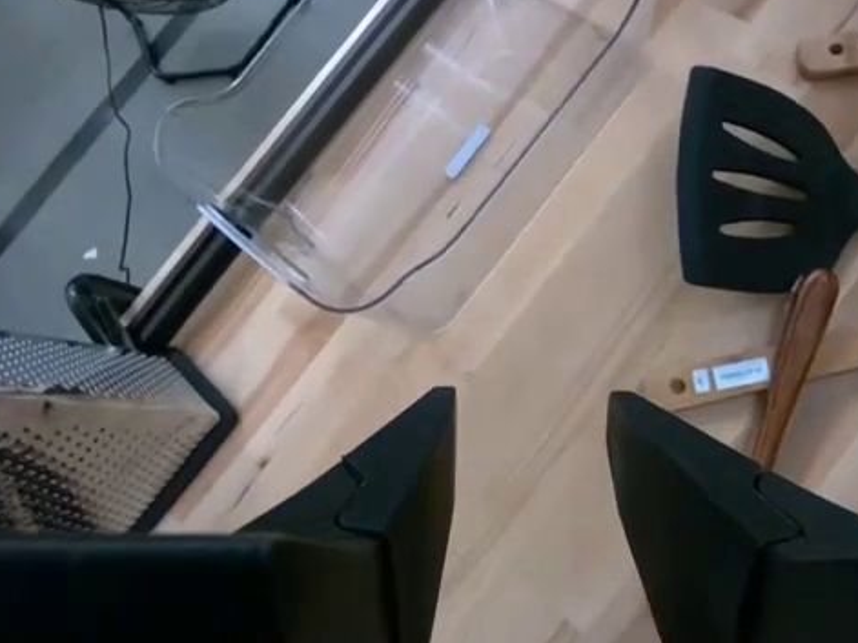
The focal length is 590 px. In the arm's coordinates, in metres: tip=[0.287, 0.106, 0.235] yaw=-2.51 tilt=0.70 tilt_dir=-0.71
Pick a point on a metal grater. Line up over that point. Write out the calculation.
Metal grater: pixel (39, 410)
Spot straight below the gripper: (578, 493)
Gap right in the picture ≈ -0.241 m
Gap up in the picture ≈ 0.033 m
Picture right, in the arm's axes = (cos(yaw), sin(yaw)) = (cos(-2.51), sin(-2.51)) = (-0.807, -0.590)
Picture up, in the arm's axes = (-sin(yaw), cos(yaw)) = (0.590, -0.807)
Move = gap right · picture right + gap up · picture up = -0.241 · (-0.807, -0.590) + 0.033 · (0.590, -0.807) = (0.214, 0.116) m
Target = tip + move = (0.287, 0.106) + (0.214, 0.116) = (0.501, 0.222) m
Distance to move = √(0.214² + 0.116²) = 0.243 m
Lined up before the move (within 0.02 m)? 0.243 ≥ 0.02, so no
